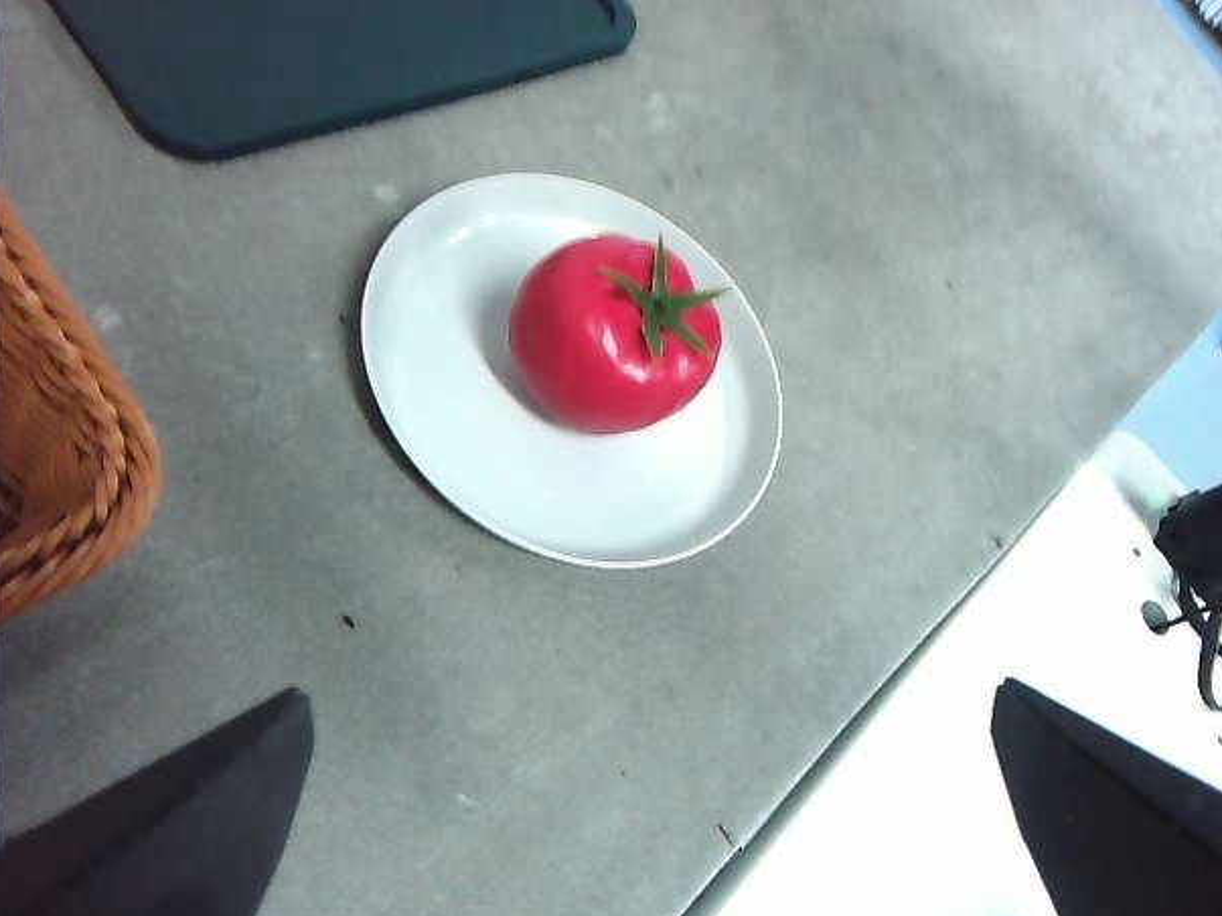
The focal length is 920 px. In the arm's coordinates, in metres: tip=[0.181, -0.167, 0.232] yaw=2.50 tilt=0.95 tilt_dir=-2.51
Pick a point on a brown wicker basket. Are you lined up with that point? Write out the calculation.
Brown wicker basket: pixel (53, 434)
Where the gripper would land if it went straight down: (409, 899)
Gap right in the image ≈ -0.122 m
Gap up in the image ≈ 0.108 m
Image right, in the arm's axes = (cos(yaw), sin(yaw)) = (cos(2.50), sin(2.50)) = (-0.801, 0.598)
Image up, in the arm's axes = (-sin(yaw), cos(yaw)) = (-0.598, -0.801)
Move = gap right × image right + gap up × image up = -0.122 × (-0.801, 0.598) + 0.108 × (-0.598, -0.801) = (0.033, -0.159) m
Goal = tip + move = (0.181, -0.167) + (0.033, -0.159) = (0.214, -0.326) m
Distance to move = √(0.033² + (-0.159)²) = 0.162 m
Lined up (within 0.02 m)? 0.162 ≥ 0.02, so no
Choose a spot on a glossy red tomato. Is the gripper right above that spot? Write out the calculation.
Glossy red tomato: pixel (604, 335)
Where the gripper would land if it went straight down: (409, 899)
Gap right in the image ≈ 0.035 m
Gap up in the image ≈ 0.184 m
Image right, in the arm's axes = (cos(yaw), sin(yaw)) = (cos(2.50), sin(2.50)) = (-0.801, 0.598)
Image up, in the arm's axes = (-sin(yaw), cos(yaw)) = (-0.598, -0.801)
Move = gap right × image right + gap up × image up = 0.035 × (-0.801, 0.598) + 0.184 × (-0.598, -0.801) = (-0.138, -0.126) m
Goal = tip + move = (0.181, -0.167) + (-0.138, -0.126) = (0.043, -0.293) m
Distance to move = √((-0.138)² + (-0.126)²) = 0.187 m
Lined up (within 0.02 m)? 0.187 ≥ 0.02, so no
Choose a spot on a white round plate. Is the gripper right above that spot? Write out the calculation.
White round plate: pixel (461, 426)
Where the gripper would land if it went straight down: (409, 899)
Gap right in the image ≈ -0.005 m, ignoring height (the point only appears right of the landing spot because of the viewpoint)
Gap up in the image ≈ 0.170 m
Image right, in the arm's axes = (cos(yaw), sin(yaw)) = (cos(2.50), sin(2.50)) = (-0.801, 0.598)
Image up, in the arm's axes = (-sin(yaw), cos(yaw)) = (-0.598, -0.801)
Move = gap right × image right + gap up × image up = -0.005 × (-0.801, 0.598) + 0.170 × (-0.598, -0.801) = (-0.098, -0.139) m
Goal = tip + move = (0.181, -0.167) + (-0.098, -0.139) = (0.083, -0.306) m
Distance to move = √((-0.098)² + (-0.139)²) = 0.170 m
Lined up (within 0.02 m)? 0.170 ≥ 0.02, so no
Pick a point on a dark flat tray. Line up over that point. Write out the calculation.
Dark flat tray: pixel (319, 61)
Where the gripper would land if it went straight down: (409, 899)
Gap right in the image ≈ -0.087 m
Gap up in the image ≈ 0.327 m
Image right, in the arm's axes = (cos(yaw), sin(yaw)) = (cos(2.50), sin(2.50)) = (-0.801, 0.598)
Image up, in the arm's axes = (-sin(yaw), cos(yaw)) = (-0.598, -0.801)
Move = gap right × image right + gap up × image up = -0.087 × (-0.801, 0.598) + 0.327 × (-0.598, -0.801) = (-0.126, -0.314) m
Goal = tip + move = (0.181, -0.167) + (-0.126, -0.314) = (0.055, -0.481) m
Distance to move = √((-0.126)² + (-0.314)²) = 0.338 m
Lined up already (within 0.02 m)? 0.338 ≥ 0.02, so no
